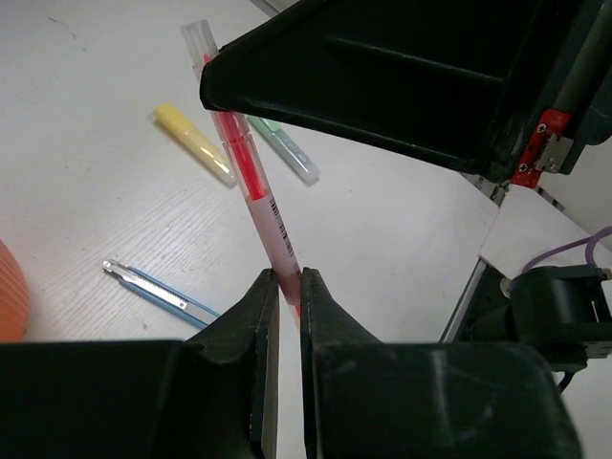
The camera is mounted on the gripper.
Q: how about the spot at column 165, row 108, is it farther than 0.25 m from the camera
A: yes
Q: Report the depth value at the spot at column 322, row 275. Answer in a sentence.
A: The depth of the spot at column 322, row 275 is 0.403 m.
Q: How far are the spot at column 207, row 231 and the spot at column 30, row 313 from each other? Answer in a sentence.
A: The estimated distance from the spot at column 30, row 313 to the spot at column 207, row 231 is 0.161 m.
Q: What depth would a depth sensor at the camera report for the spot at column 296, row 197? Answer in a sentence.
A: From the viewpoint of this photo, the spot at column 296, row 197 is 0.437 m away.
Q: Which lies at a shorter distance from the camera: the spot at column 30, row 313 or the spot at column 207, row 231? Answer in a sentence.
A: Of the two, the spot at column 30, row 313 and the spot at column 207, row 231, the one nearest the camera is the spot at column 30, row 313.
Q: Guess how far the spot at column 150, row 118 is from the lens. Answer in a sentence.
A: The distance between the lens and the spot at column 150, row 118 is 0.419 m.
Q: what's the real distance the spot at column 322, row 275 to the spot at column 150, row 118
Answer in a sentence.
A: The spot at column 322, row 275 and the spot at column 150, row 118 are 0.261 m apart.
Q: camera to the spot at column 311, row 203 distance pls
Answer in a sentence.
A: The spot at column 311, row 203 sits 0.441 m from the camera.
